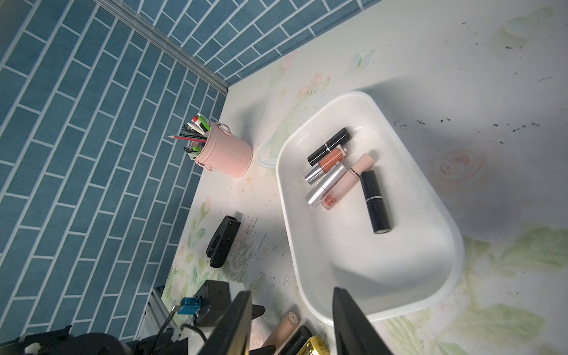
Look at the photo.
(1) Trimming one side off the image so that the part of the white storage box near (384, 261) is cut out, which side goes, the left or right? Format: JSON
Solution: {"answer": "right"}
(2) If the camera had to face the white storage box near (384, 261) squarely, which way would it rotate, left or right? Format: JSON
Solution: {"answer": "right"}
